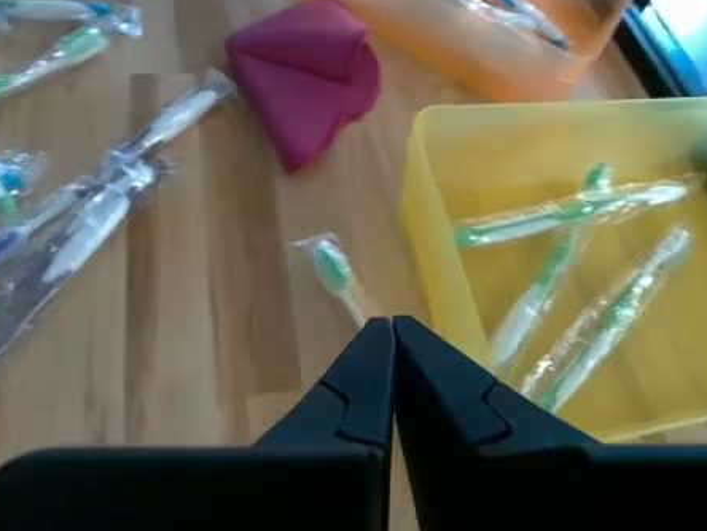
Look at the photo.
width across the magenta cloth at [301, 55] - 9 cm.
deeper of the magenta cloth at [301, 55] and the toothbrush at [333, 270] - The magenta cloth.
